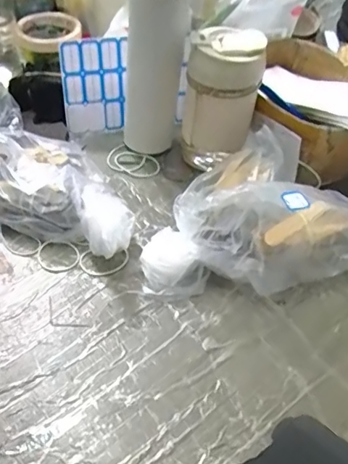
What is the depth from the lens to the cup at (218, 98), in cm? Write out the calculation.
Edge pixels: (220, 26), (207, 170)
Physical span across the view ≈ 17.0 cm
Span in pixels = √((220 - 207)² + (170 - 26)²) = 145 px
Focal length ≈ 490 px
Depth = focal length · physical span / span in pixels = 490 · 17.0 / 145 = 57.4 cm
